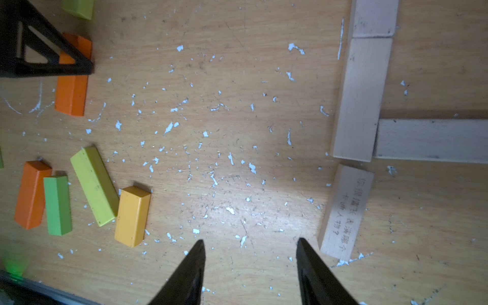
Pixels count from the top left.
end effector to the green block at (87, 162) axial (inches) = 4.6
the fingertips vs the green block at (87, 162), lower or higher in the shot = lower
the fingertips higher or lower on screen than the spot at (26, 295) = higher
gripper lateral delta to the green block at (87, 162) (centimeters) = left by 19.4
